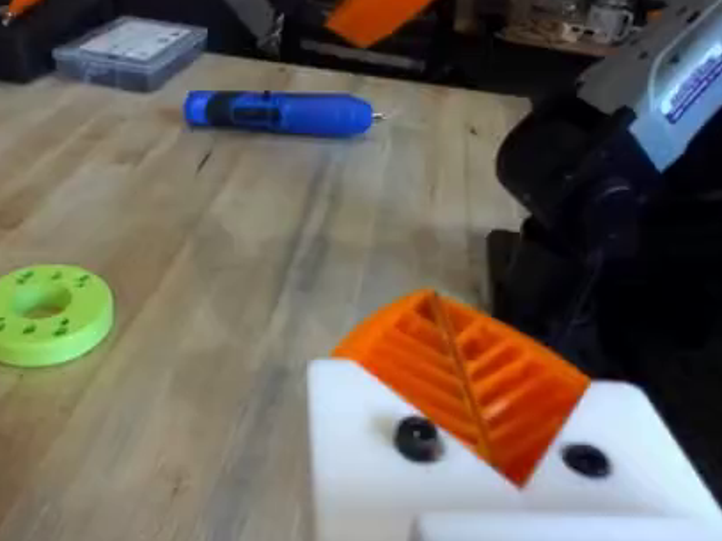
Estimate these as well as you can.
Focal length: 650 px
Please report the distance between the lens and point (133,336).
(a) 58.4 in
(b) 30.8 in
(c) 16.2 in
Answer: c
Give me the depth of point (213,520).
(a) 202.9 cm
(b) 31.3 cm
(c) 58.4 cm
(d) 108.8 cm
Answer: b
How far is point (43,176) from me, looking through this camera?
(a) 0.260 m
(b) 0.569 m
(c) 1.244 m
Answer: b
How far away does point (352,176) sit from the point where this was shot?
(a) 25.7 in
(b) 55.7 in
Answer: a
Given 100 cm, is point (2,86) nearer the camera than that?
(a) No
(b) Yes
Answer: b
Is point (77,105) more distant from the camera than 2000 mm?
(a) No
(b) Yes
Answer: a
